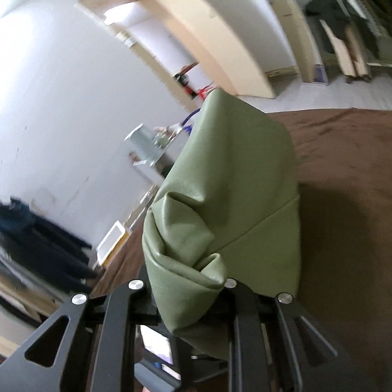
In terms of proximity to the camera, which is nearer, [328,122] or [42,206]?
[328,122]

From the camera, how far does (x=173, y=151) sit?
1.309 m

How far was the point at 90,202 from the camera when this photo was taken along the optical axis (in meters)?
1.214

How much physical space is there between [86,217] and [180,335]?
4.569 feet

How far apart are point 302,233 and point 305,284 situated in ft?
0.302

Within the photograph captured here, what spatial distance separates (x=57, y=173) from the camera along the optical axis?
3.370 ft

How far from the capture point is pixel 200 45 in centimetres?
171.8

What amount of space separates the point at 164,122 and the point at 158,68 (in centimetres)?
55.0

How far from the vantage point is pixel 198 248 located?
8.2 centimetres

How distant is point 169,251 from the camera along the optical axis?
0.255 ft

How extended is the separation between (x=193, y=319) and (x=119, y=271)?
515 millimetres

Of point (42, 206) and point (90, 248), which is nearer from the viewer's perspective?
point (42, 206)

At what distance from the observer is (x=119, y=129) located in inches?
50.88

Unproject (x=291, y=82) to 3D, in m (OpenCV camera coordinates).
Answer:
(1.047, -1.213, 1.542)

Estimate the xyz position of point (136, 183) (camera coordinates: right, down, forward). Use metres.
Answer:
(-0.469, -0.101, 1.437)

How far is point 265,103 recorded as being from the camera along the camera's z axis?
5.192 feet
